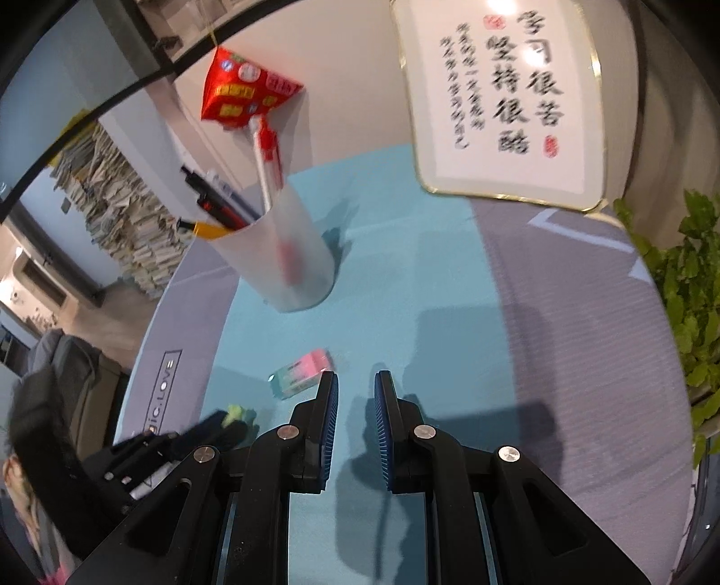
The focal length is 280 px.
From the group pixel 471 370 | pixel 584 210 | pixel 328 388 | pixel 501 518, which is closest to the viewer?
pixel 501 518

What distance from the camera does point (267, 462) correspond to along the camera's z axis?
0.062 m

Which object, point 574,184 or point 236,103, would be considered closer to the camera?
point 574,184

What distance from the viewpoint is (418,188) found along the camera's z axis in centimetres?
27.5

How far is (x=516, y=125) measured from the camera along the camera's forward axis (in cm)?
17.7

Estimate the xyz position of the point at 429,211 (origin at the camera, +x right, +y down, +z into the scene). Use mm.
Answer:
(68, -92, 249)

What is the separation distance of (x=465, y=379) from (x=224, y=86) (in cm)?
54.9

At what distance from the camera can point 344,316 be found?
8.51 inches

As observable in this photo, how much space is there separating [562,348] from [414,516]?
13.7cm

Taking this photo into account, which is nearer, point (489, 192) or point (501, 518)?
point (501, 518)

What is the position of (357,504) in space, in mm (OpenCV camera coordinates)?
(0, 117, 134)

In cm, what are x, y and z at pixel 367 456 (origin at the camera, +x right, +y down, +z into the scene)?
(0.6, 9.0, 15.1)

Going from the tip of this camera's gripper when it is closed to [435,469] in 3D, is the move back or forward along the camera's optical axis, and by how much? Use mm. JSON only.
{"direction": "back", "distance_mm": 70}

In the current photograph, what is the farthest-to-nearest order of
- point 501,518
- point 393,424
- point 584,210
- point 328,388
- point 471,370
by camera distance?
point 584,210 > point 471,370 > point 328,388 > point 393,424 > point 501,518

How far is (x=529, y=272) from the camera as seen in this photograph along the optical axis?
0.588 feet

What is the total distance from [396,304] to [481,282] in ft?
0.218

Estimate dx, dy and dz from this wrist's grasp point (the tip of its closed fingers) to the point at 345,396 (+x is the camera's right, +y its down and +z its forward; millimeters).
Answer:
(-10, 23, 49)

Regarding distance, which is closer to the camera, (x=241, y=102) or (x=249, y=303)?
(x=249, y=303)

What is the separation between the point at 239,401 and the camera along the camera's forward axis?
20.4 centimetres

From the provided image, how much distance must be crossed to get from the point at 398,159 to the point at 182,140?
541mm

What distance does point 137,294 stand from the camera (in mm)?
1634

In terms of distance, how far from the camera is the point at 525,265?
183mm

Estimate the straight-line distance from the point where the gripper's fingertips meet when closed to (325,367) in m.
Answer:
0.061

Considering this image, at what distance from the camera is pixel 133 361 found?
1207 mm

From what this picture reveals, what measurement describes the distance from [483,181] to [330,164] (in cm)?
24.3

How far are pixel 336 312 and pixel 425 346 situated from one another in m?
0.078

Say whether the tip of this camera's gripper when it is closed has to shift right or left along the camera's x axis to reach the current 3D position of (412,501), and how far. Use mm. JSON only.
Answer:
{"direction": "right", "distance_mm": 30}
